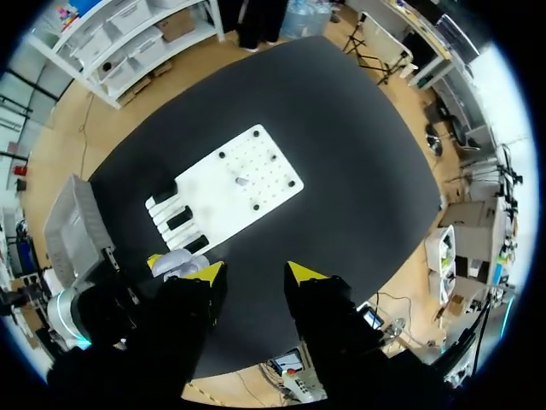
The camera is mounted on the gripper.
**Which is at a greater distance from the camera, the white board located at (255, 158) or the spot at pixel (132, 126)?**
The farther one is the spot at pixel (132, 126).

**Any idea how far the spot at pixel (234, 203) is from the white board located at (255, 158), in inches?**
About 3.8 in apart.

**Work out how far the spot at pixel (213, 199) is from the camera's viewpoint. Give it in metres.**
Approximately 0.336 m.

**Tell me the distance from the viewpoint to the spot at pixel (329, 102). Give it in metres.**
About 0.360 m from the camera.

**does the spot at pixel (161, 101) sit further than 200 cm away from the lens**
Nope

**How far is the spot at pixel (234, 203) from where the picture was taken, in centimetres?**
Around 33.7 cm.

